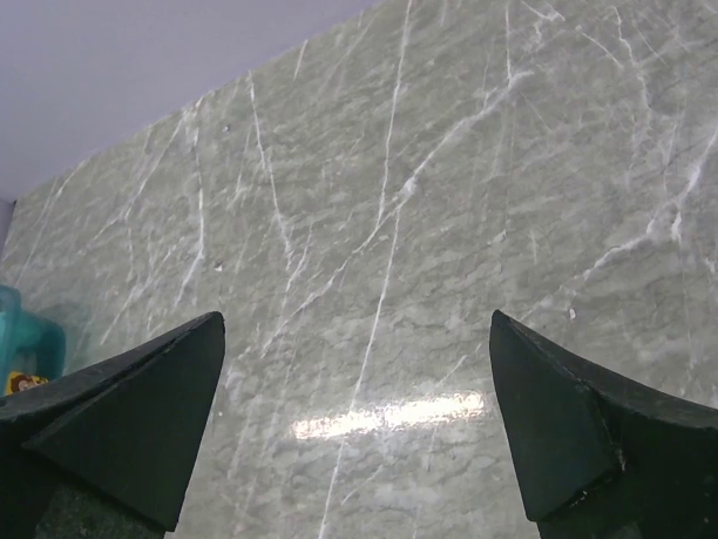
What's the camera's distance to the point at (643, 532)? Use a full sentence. From where the picture was taken, the point at (643, 532) is about 68 mm away.
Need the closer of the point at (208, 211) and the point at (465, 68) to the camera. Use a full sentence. In the comparison between the point at (208, 211) and the point at (465, 68), the closer to the camera is the point at (465, 68).
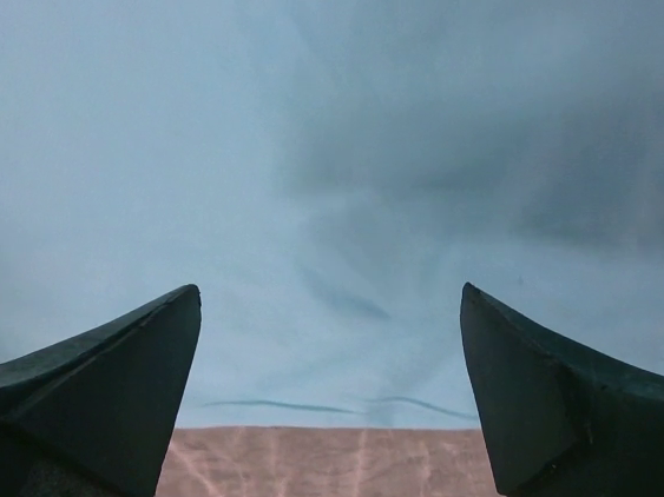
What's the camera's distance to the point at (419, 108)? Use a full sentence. From where the picture was taken, the point at (419, 108) is about 161 mm away.
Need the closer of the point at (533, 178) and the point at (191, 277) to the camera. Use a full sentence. In the comparison between the point at (533, 178) and the point at (191, 277), the closer to the camera is the point at (533, 178).
